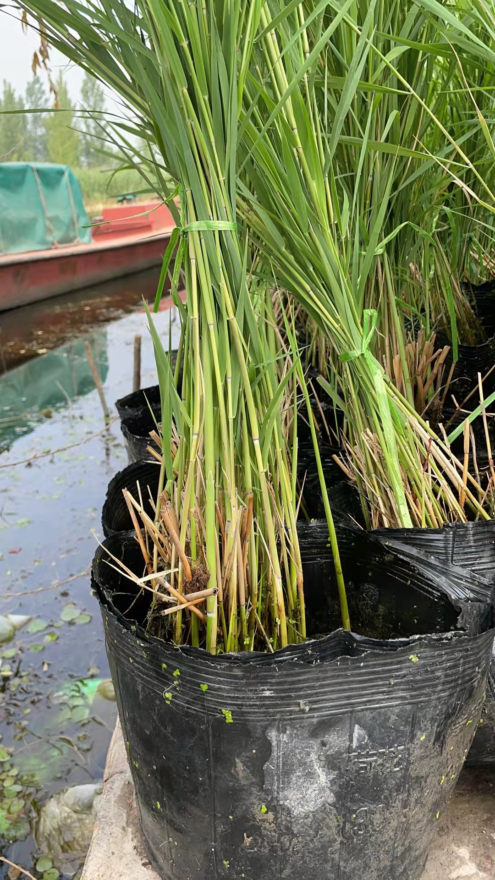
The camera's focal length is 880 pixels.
[request] please estimate depth for the green plastic tie at (x=382, y=407)
Tell me briefly.
[reply] I'd estimate 95.5 centimetres.
[request] The green plastic tie at (x=382, y=407) length? Tell me briefly.
[reply] It's about 24.2 centimetres long.
[request] How far does the green plastic ribbon knot at (x=365, y=338) lie from the point of view of this shot? Tell me briefly.
[reply] The camera is 94.4 centimetres from the green plastic ribbon knot at (x=365, y=338).
[request] Not the pixel distance, the real one: how far is the green plastic tie at (x=382, y=407) from the green plastic ribbon knot at (x=365, y=338)? Tell me briefly.
[reply] My estimate is 7.8 centimetres.
